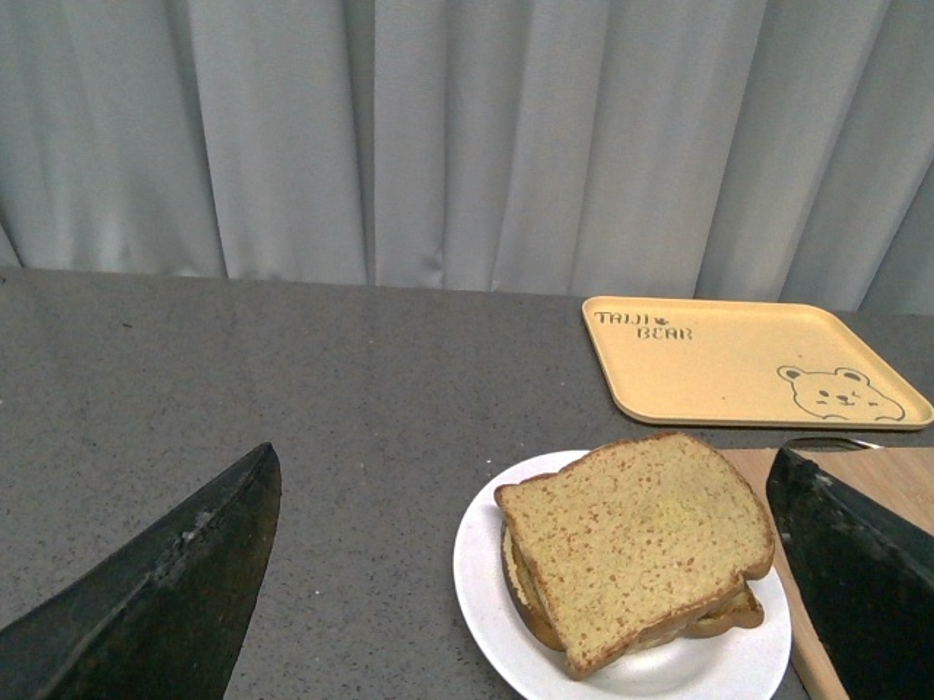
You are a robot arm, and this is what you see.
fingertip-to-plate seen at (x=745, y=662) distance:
29.7 cm
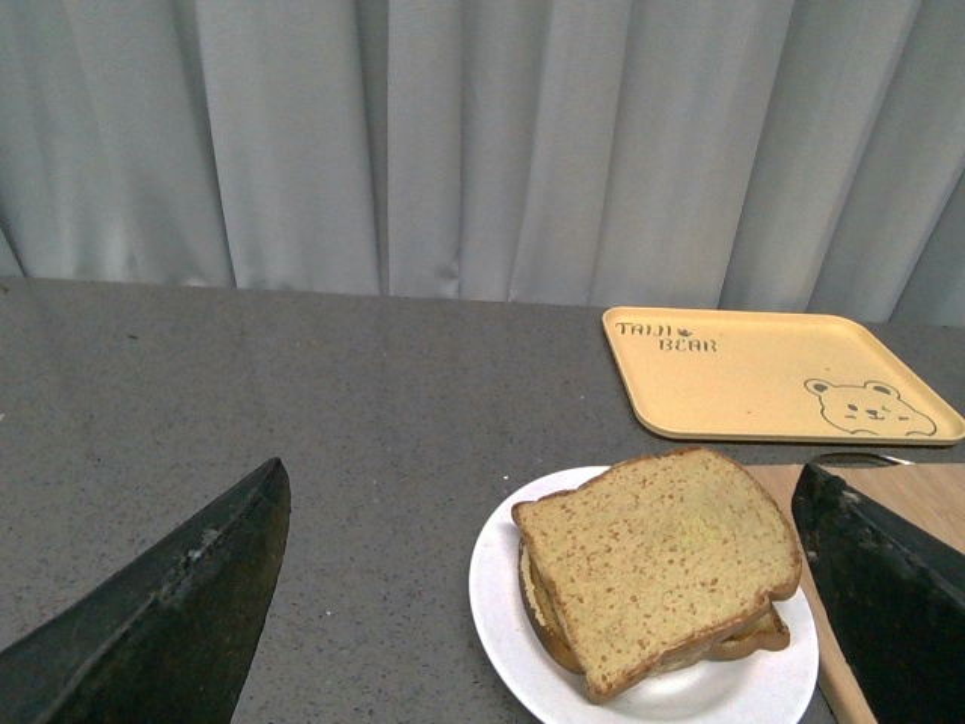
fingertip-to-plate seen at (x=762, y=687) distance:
29.6 cm
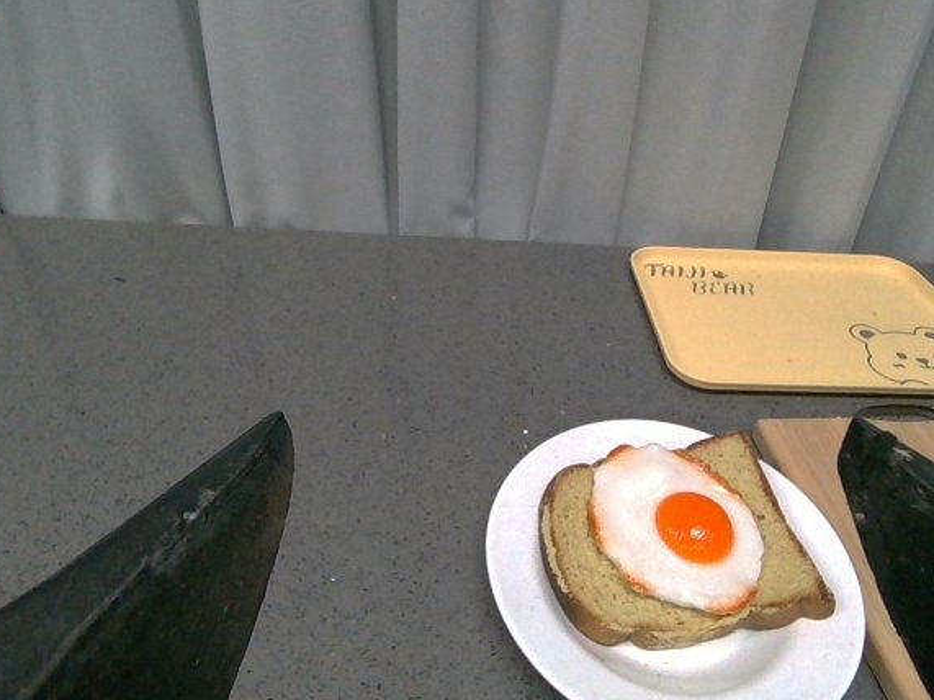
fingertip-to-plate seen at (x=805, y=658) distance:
30.1 cm
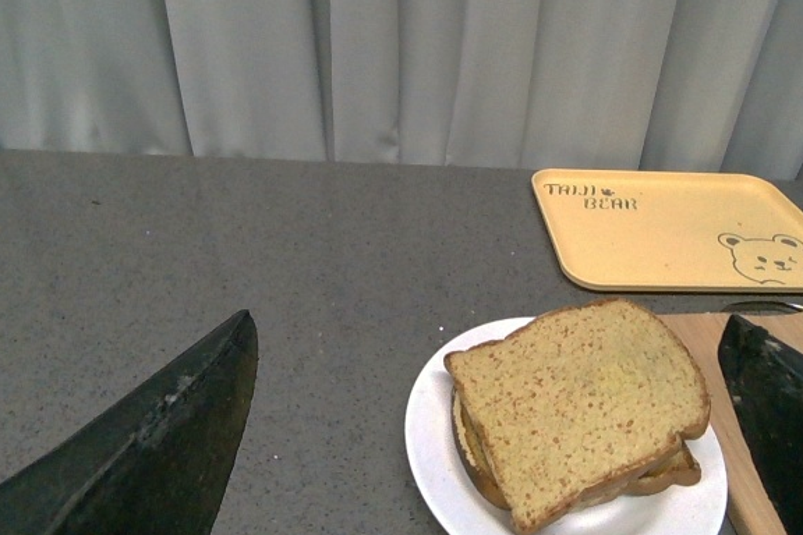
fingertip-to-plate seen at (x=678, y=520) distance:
29.3 cm
